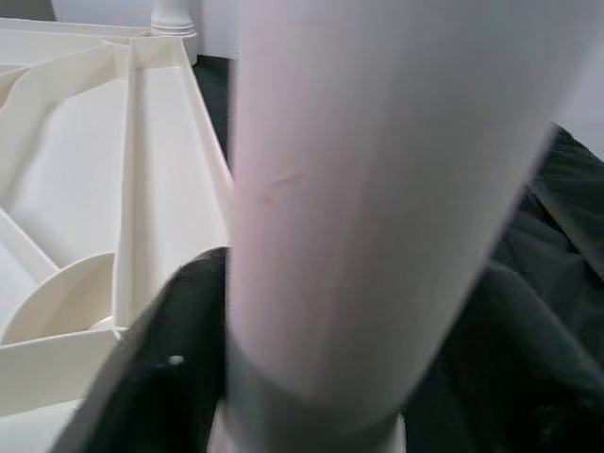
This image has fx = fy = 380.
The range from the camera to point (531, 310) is 6.5 cm.
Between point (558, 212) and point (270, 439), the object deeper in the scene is point (558, 212).
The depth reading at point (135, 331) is 5.9 cm.
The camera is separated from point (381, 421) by 6.3 cm.
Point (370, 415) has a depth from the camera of 6.1 cm.
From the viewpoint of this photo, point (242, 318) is 6.1 cm away.
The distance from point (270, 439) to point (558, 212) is 29.3 cm.
